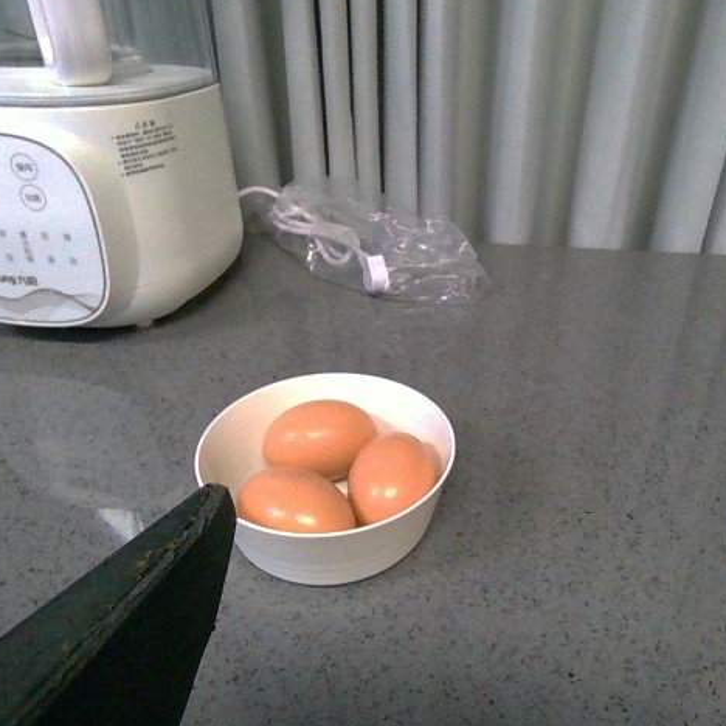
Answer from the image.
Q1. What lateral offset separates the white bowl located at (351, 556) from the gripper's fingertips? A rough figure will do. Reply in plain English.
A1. Seen from the wrist camera, the white bowl is offset from the fingertips by 4 centimeters left.

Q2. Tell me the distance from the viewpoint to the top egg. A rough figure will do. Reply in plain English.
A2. Relative to the camera, the top egg sits at a depth of 30 centimeters.

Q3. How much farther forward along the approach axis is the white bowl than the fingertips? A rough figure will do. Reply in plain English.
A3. Depth-wise, along the approach, the white bowl lies in front of the fingers by 10 centimeters.

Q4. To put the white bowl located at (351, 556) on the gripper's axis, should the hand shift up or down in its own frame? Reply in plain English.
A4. To aim directly at the white bowl located at (351, 556), the end effector must shift, in its own frame, down.

